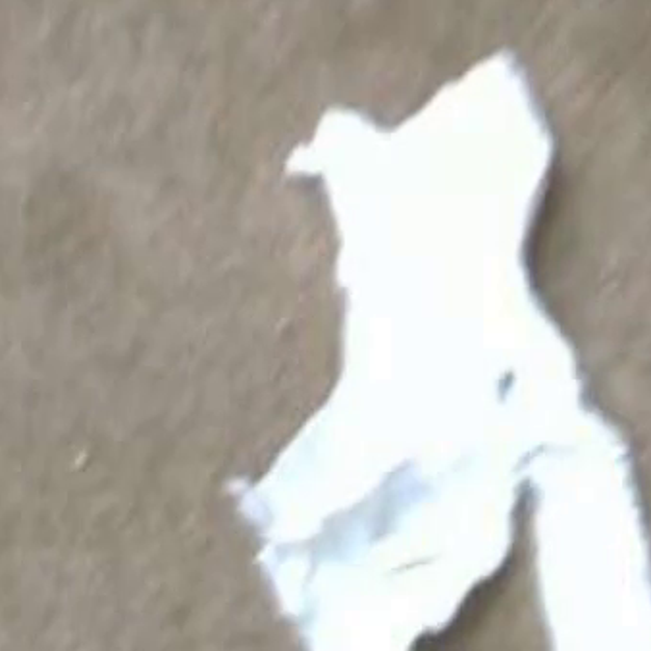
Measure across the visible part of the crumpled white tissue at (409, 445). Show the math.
Actual size: about 13.7 cm
Edge pixels: (233, 494), (592, 396)
Size in the image = sqrt((592 - 233)^2 + (494 - 396)^2) = 372 px
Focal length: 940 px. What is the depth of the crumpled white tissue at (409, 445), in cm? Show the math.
Depth = focal length * actual size / size in the image = 940 * 13.7 / 372 = 34.6 cm
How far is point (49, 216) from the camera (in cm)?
44.3
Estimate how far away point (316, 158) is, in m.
0.408
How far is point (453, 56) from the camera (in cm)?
44.7
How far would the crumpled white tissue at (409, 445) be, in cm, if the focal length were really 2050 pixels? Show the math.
Depth = focal length * actual size / size in the image = 2050 * 13.7 / 372 = 75.5 cm
